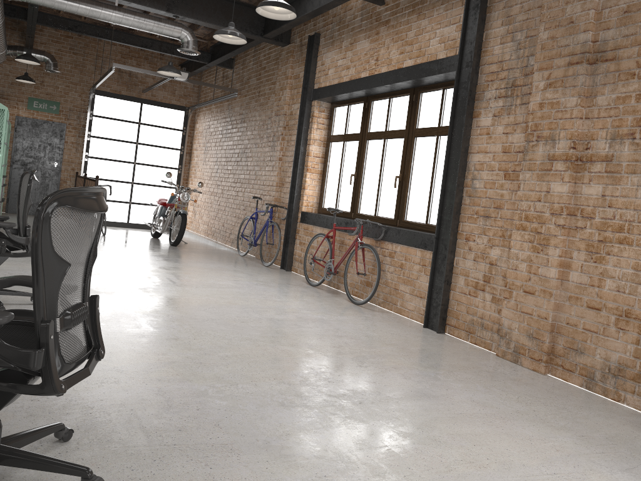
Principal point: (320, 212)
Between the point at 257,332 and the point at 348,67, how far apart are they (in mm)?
4201

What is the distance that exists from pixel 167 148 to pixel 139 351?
10507 millimetres

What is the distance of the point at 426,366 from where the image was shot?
4124 mm

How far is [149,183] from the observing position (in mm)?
13387

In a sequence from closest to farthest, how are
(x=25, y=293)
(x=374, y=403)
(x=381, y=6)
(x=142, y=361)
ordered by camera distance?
(x=374, y=403) → (x=142, y=361) → (x=25, y=293) → (x=381, y=6)

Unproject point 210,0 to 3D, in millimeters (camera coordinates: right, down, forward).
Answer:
(-1684, -3231, 8451)

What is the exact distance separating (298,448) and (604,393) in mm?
2494

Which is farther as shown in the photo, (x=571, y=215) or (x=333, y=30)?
(x=333, y=30)

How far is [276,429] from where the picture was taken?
2.70 meters

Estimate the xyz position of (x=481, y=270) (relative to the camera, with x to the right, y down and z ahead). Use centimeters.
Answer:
(145, 52, 500)

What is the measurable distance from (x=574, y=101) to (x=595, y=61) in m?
0.32

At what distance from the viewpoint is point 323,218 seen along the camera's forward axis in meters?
7.57

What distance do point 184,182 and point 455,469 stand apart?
12.1 m

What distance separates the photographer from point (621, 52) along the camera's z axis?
401 centimetres

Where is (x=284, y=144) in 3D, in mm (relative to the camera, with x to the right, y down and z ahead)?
(-581, -1098, 8953)

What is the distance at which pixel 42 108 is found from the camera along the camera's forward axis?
12.1m

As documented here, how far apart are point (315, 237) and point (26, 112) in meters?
8.25

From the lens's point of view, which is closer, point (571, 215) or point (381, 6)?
point (571, 215)

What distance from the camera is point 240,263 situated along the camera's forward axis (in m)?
8.52

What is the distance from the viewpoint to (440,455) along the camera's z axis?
8.62 feet

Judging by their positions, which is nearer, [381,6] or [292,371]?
[292,371]

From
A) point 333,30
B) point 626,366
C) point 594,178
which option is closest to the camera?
point 626,366

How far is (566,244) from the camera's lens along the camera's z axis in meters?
4.26
